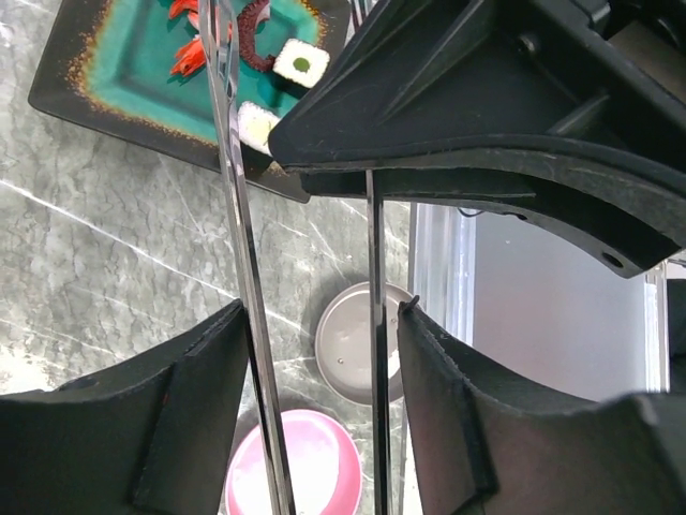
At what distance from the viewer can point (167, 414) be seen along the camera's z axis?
0.262ft

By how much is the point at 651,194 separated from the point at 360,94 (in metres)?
0.08

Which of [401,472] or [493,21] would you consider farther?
[401,472]

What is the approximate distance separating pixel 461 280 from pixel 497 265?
0.07m

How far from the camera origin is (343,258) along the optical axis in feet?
1.32

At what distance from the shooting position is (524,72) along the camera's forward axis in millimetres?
105

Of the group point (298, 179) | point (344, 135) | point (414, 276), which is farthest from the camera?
point (414, 276)

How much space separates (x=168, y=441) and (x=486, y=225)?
48.1 cm

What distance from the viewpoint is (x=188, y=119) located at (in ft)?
1.07

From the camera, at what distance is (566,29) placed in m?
0.09

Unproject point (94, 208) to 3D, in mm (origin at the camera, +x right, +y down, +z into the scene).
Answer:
(-178, -37, 301)

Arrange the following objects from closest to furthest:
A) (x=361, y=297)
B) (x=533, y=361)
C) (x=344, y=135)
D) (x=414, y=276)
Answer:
(x=344, y=135), (x=361, y=297), (x=414, y=276), (x=533, y=361)

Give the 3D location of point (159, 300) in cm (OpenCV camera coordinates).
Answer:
(-13.9, 3.1, 31.9)

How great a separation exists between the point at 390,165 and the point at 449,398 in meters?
0.07

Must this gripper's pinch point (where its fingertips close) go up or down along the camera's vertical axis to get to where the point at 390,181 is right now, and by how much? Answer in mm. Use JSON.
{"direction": "up", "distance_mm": 45}

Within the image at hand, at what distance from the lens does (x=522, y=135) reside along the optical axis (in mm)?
95

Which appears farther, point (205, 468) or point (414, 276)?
point (414, 276)

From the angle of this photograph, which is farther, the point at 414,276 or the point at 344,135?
the point at 414,276

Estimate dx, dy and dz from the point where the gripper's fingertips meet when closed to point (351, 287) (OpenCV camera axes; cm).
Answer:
(1.4, 0.6, 22.6)

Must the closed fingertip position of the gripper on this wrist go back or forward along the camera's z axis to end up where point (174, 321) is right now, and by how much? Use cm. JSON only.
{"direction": "forward", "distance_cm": 17.4}

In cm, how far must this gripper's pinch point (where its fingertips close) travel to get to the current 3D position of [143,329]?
21.8

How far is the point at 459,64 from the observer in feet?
0.37

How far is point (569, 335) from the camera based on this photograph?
0.58 meters

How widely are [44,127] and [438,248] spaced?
37.0 centimetres

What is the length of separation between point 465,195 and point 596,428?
0.11 meters

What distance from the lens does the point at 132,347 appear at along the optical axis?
307 mm

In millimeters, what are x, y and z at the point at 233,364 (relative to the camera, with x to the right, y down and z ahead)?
(-32, 31, 124)
